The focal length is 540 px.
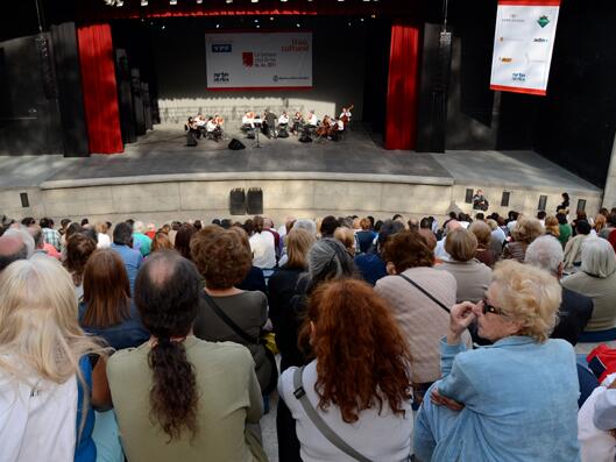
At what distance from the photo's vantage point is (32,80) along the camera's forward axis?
13649mm

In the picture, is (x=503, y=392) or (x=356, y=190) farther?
(x=356, y=190)

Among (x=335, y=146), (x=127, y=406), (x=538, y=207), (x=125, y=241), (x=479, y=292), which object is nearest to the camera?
(x=127, y=406)

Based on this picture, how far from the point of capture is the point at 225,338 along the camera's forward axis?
248 cm

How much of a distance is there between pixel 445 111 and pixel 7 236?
12.5 meters

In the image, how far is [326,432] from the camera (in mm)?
1719

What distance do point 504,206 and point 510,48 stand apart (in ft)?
10.9

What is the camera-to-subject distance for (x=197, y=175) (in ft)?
39.7

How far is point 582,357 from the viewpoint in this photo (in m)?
3.16

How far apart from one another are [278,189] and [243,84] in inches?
264

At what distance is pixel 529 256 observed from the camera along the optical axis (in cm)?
330

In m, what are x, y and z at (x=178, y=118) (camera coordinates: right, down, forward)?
(-4.35, -3.80, 18.06)

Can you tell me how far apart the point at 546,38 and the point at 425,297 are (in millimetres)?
10057

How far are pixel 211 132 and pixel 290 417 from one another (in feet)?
46.8

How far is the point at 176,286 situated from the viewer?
1.76 meters

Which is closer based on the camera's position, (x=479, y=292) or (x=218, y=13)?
(x=479, y=292)

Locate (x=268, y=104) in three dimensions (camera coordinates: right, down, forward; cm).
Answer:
(-133, -425, 1803)

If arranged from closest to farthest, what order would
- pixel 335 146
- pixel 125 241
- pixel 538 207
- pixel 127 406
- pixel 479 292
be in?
1. pixel 127 406
2. pixel 479 292
3. pixel 125 241
4. pixel 538 207
5. pixel 335 146

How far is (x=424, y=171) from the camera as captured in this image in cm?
1255

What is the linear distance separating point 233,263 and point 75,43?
42.3ft

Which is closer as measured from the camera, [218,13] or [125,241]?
[125,241]

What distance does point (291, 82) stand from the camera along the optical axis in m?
17.7

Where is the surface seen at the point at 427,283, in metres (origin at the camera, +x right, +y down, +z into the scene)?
(0.60, 0.26, 2.73)
